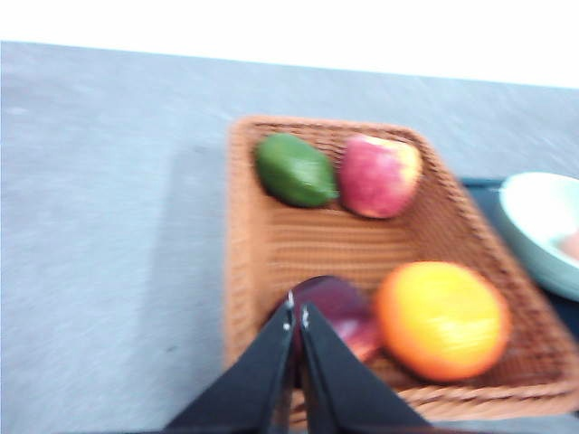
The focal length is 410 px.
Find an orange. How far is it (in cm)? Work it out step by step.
Pixel: (443, 318)
Edge pixels: (442, 262), (442, 381)
Span in the image = 381 − 262 = 119 px
Physical span ≈ 7.3 cm
Distance from the camera = focal length × physical span / span in the image = 410 × 7.3 / 119 = 25.2 cm
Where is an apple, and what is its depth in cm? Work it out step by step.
Pixel: (378, 175)
Edge pixels: (340, 168), (417, 187)
Span in the image = √((417 − 340)² + (187 − 168)²) = 79 px
Physical span ≈ 6.9 cm
Distance from the camera = focal length × physical span / span in the image = 410 × 6.9 / 79 = 35.8 cm
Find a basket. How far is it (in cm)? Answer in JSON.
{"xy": [282, 244], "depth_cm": 34.5}
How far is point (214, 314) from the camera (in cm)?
29.8
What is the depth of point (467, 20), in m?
0.687
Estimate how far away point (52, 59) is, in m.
0.593
